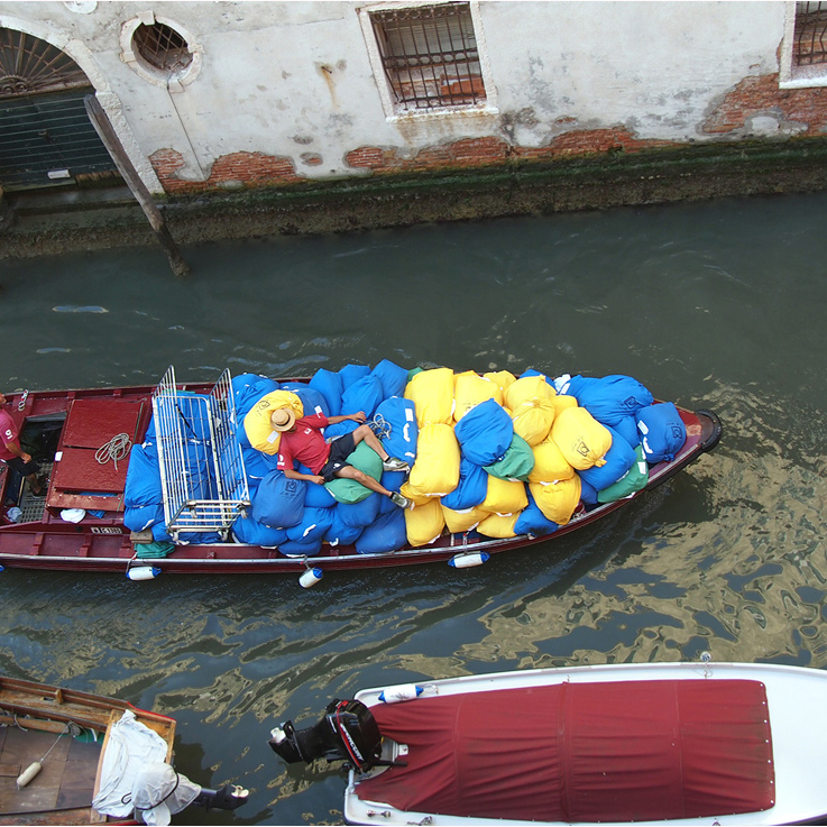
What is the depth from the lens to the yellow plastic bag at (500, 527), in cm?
764.8
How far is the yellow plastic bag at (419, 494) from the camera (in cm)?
758.2
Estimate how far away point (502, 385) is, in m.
8.02
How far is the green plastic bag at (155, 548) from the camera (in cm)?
803.9
